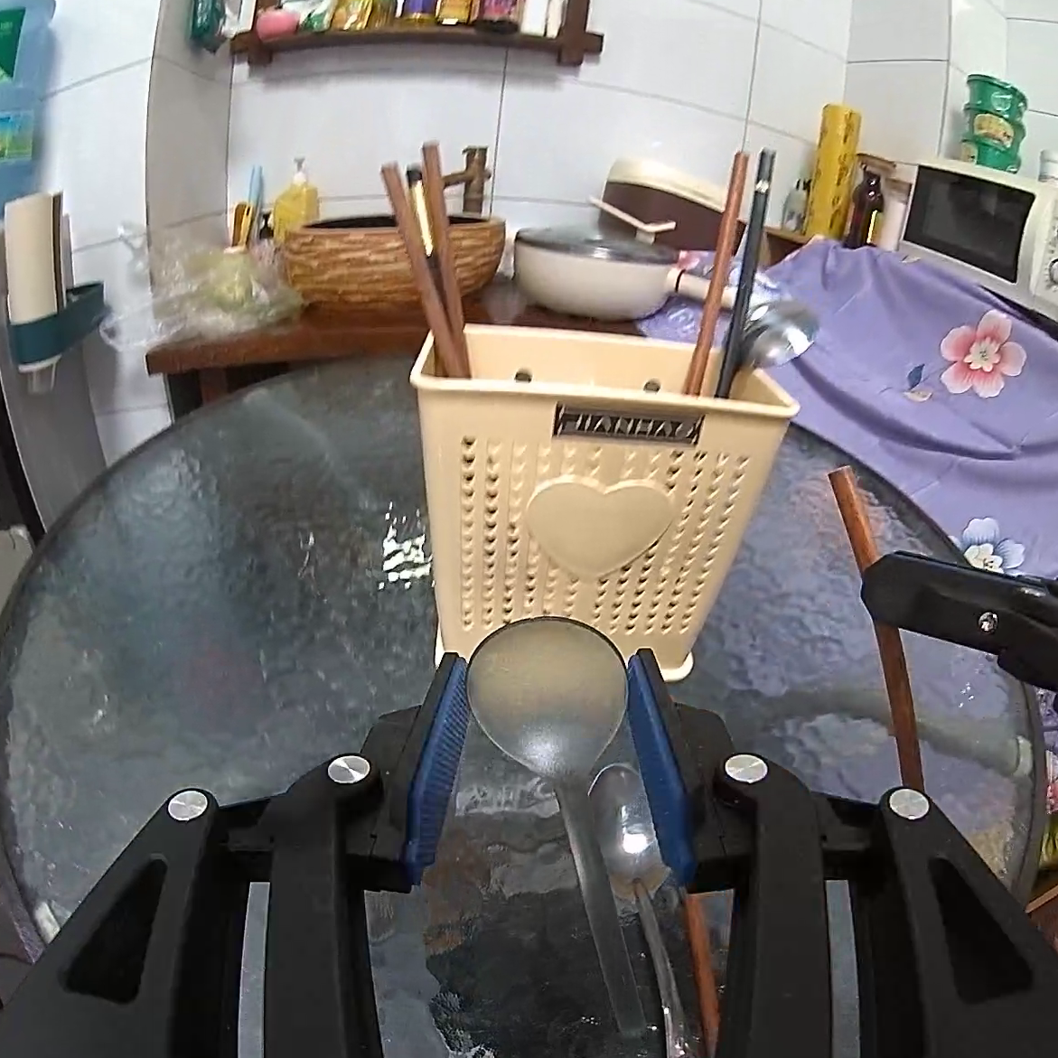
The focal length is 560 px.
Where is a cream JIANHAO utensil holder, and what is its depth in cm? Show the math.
Position in the image: (599, 495)
Endpoints: (425, 482), (750, 519)
Size in the image = sqrt((750 - 425)^2 + (519 - 482)^2) = 327 px
Real size: about 13.0 cm
Distance = focal length * real size / size in the image = 560 * 13.0 / 327 = 22.3 cm
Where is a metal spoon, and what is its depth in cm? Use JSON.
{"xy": [575, 690], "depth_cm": 11.8}
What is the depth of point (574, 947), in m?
0.16
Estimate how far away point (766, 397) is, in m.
0.21
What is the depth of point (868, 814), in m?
0.07
